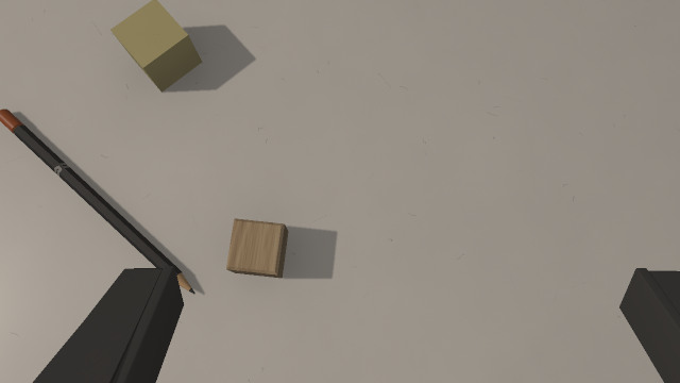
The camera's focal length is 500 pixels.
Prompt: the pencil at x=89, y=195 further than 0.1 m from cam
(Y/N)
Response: Y

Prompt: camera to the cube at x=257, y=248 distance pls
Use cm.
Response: Close to 23.8 cm.

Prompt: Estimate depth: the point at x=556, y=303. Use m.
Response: I'd estimate 0.258 m.

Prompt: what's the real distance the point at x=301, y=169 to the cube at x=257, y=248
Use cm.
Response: That's roughly 5.5 cm.

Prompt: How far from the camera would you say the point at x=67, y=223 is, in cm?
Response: It's about 26.4 cm away.

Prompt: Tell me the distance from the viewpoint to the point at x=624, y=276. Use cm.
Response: That's 26.1 cm.

